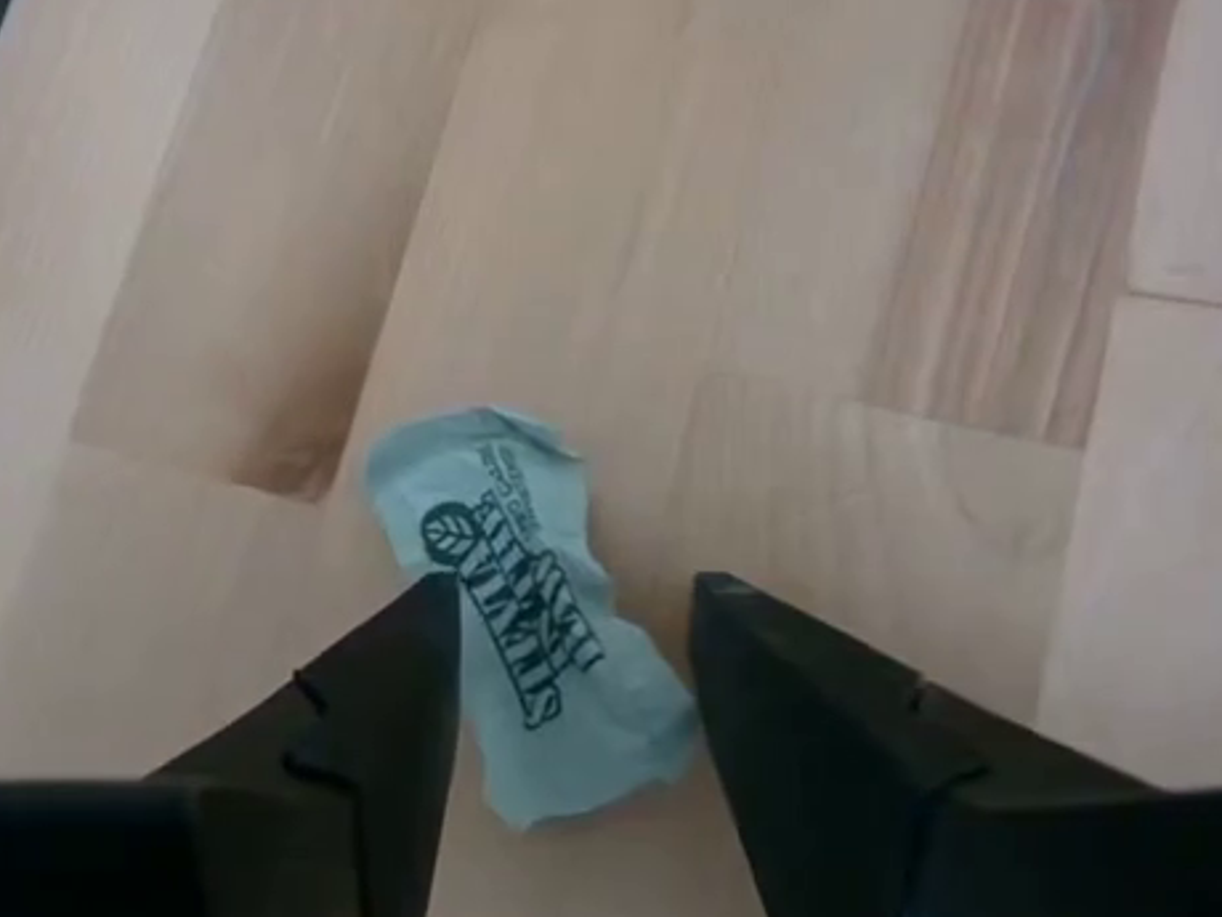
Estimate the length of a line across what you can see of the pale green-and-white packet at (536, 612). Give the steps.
True size ≈ 5.6 cm
Edges: (456, 412), (611, 800)
Size in pixels = √((611 - 456)² + (800 - 412)²) = 418 px
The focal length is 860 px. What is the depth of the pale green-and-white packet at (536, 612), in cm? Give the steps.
Depth = focal length × true size / size in pixels = 860 × 5.6 / 418 = 11.5 cm
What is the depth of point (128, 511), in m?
0.136
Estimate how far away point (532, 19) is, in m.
0.133
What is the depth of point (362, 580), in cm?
12.4
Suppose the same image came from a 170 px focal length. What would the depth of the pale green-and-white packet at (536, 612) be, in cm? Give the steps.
Depth = focal length × true size / size in pixels = 170 × 5.6 / 418 = 2.3 cm
